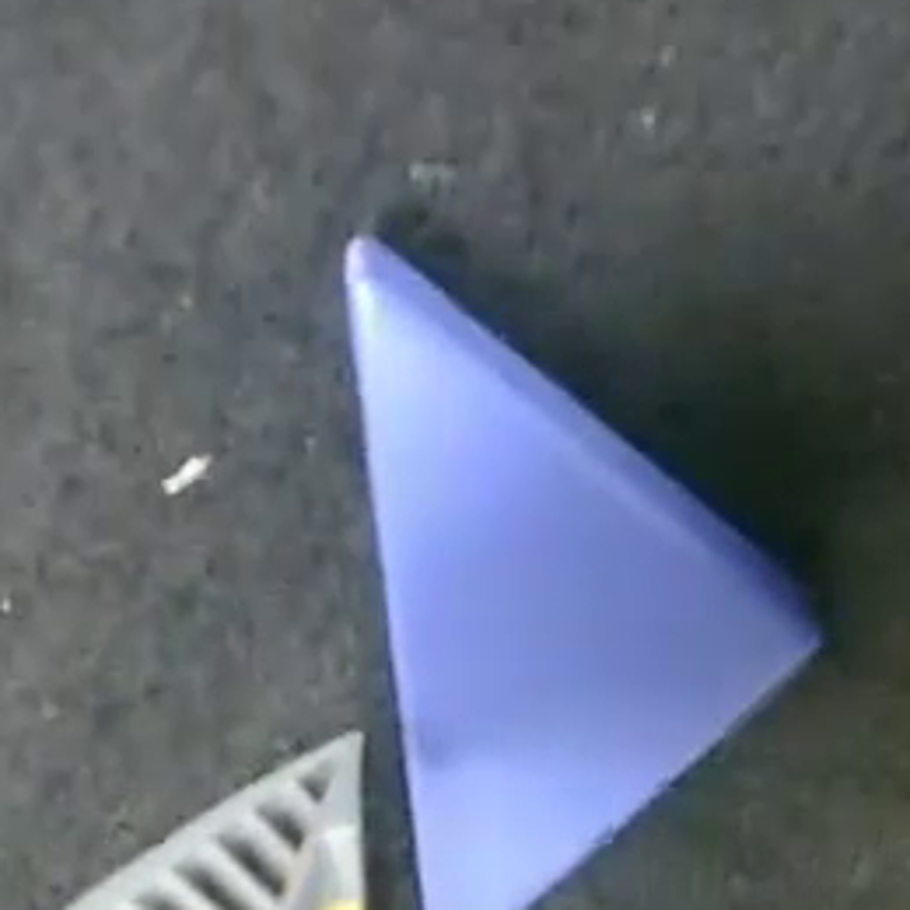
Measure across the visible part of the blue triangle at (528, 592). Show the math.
Real span ≈ 3.2 cm
Opposite edges: (385, 610), (778, 563)
Span in pixels = √((778 - 385)² + (610 - 563)²) = 396 px
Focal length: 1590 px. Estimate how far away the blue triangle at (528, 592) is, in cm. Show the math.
Distance from the camera = focal length · real span / span in pixels = 1590 · 3.2 / 396 = 12.8 cm
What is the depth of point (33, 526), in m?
0.123
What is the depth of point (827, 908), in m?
0.145
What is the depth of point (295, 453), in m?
0.120
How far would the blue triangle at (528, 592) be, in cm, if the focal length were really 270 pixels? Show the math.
Distance from the camera = focal length · real span / span in pixels = 270 · 3.2 / 396 = 2.2 cm
